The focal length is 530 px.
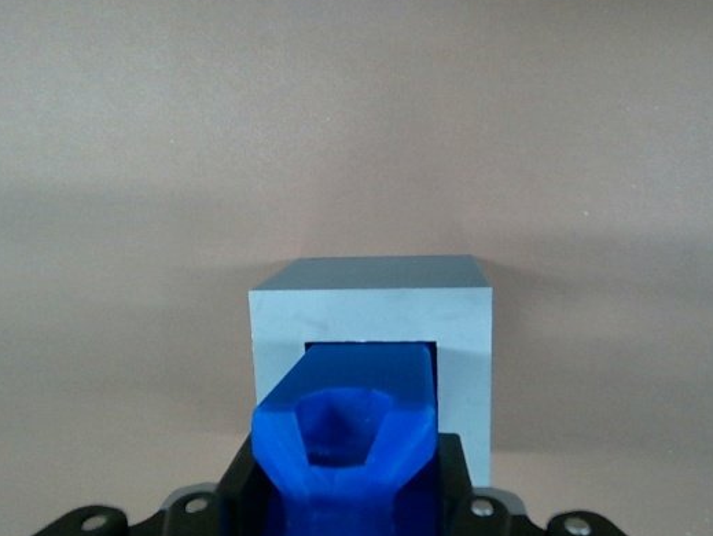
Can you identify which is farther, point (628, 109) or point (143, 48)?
point (143, 48)

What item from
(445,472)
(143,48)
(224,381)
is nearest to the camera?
(445,472)

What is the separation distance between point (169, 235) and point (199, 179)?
0.112 ft

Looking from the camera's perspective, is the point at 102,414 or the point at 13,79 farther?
the point at 102,414

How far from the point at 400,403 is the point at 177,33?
22.2cm

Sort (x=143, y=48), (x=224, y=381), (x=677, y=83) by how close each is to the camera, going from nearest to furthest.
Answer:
(x=677, y=83), (x=143, y=48), (x=224, y=381)

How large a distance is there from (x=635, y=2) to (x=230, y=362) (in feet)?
0.894

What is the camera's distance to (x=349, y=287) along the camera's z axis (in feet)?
0.665

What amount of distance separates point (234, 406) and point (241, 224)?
0.328 feet

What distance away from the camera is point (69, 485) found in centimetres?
31.5

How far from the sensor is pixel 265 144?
0.270 metres

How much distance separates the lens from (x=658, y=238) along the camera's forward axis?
0.842ft

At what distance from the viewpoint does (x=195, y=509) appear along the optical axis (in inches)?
4.19

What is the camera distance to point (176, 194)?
0.279 metres

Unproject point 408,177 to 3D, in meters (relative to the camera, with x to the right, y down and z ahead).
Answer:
(0.027, -0.045, 0.265)

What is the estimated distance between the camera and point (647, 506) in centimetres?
28.1

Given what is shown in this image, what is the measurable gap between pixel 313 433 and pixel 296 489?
16 mm

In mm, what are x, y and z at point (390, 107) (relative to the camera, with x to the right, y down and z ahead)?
(17, -79, 260)

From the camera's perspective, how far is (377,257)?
10.72 inches

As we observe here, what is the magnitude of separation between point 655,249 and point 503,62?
0.121m

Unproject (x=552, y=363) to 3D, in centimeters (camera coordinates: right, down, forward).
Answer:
(10.4, 5.1, 27.3)

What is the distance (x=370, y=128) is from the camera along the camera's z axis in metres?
0.263

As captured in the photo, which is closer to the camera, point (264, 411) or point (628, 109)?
point (264, 411)
